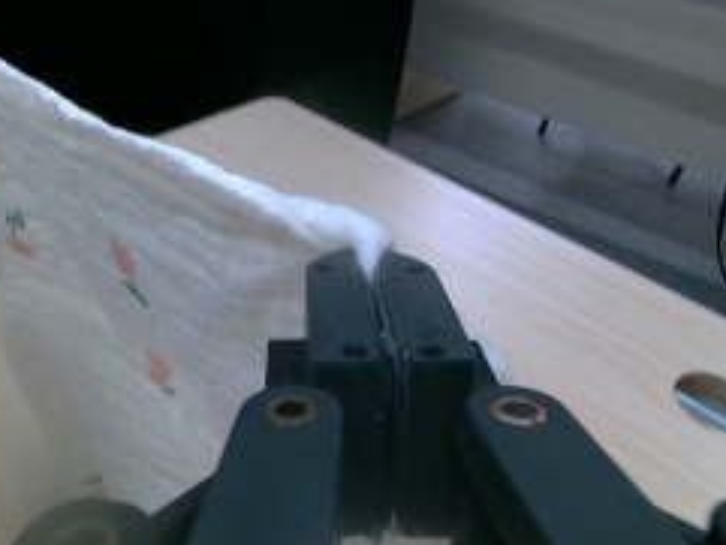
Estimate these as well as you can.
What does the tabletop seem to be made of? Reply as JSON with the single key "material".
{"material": "wood or wood-look laminate"}
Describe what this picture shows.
A dark gripper pinches the edge of a pale printed fabric above a light table with a round hole in it.
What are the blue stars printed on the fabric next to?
The printed motifs aren't blue stars; they are small pinkish-red shapes with bits of green.
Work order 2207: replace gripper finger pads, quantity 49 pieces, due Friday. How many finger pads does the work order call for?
49 pieces
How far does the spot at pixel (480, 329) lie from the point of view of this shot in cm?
47.9 centimetres
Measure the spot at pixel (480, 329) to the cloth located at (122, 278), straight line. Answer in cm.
34.0 centimetres
